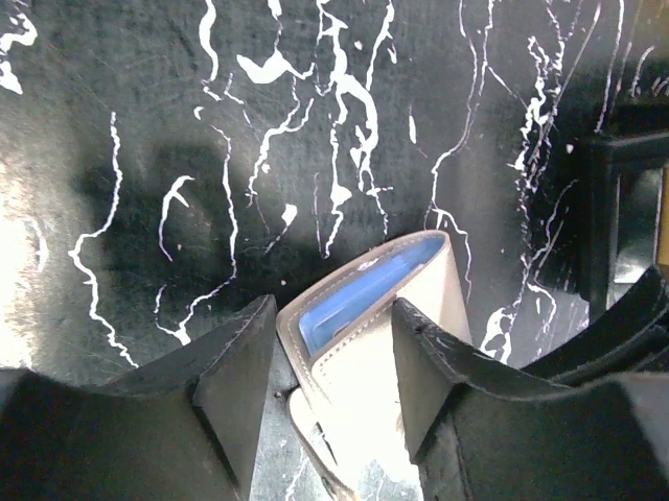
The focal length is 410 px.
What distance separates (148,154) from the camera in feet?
0.390

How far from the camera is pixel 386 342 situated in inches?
6.03

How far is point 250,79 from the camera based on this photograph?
0.414 ft

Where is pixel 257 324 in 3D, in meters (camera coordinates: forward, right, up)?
(0.119, -0.023, -0.020)

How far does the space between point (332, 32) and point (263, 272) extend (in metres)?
0.085

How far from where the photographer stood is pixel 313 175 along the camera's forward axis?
0.146 meters

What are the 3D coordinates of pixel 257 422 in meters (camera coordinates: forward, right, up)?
(0.123, -0.024, -0.051)

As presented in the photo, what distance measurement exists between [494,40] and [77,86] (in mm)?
152

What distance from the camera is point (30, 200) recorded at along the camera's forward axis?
0.357 feet

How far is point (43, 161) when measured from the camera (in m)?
0.108

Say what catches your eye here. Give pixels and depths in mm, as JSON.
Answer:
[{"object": "counter", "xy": [157, 125], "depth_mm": 118}]

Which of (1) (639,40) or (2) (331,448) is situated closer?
(2) (331,448)

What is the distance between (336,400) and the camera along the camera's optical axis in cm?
14.8

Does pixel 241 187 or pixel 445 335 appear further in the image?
pixel 241 187

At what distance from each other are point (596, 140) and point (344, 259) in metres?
0.123

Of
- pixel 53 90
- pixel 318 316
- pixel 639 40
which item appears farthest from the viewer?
pixel 639 40

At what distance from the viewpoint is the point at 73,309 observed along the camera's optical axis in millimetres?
122

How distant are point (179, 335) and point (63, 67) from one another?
0.086 metres
